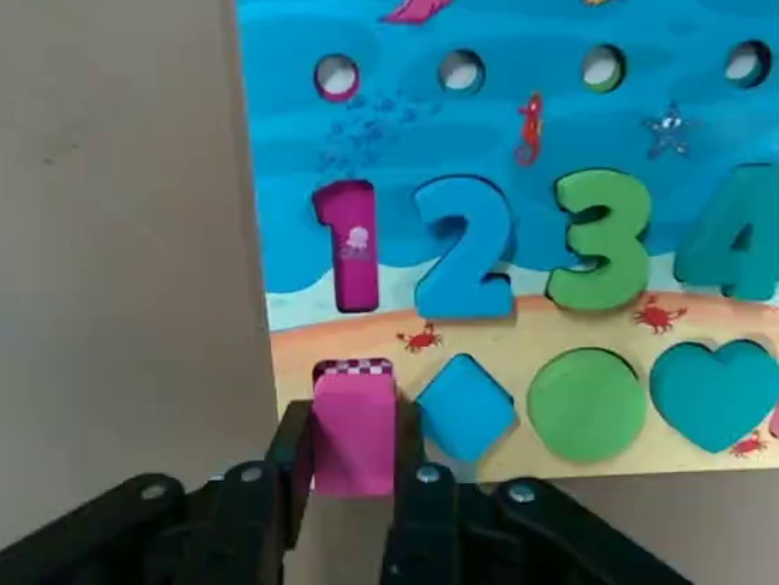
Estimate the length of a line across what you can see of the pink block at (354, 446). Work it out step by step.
Real span ≈ 3.3 cm
Edge pixels: (354, 375), (354, 496)
Span in pixels = 496 − 375 = 121 px
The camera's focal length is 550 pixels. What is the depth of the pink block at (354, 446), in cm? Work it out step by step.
Distance from the camera = focal length × real span / span in pixels = 550 × 3.3 / 121 = 15.0 cm
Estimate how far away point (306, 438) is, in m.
0.138
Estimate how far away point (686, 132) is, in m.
0.150
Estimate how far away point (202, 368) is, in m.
0.171
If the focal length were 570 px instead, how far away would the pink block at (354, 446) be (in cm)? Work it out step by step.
Distance from the camera = focal length × real span / span in pixels = 570 × 3.3 / 121 = 15.5 cm
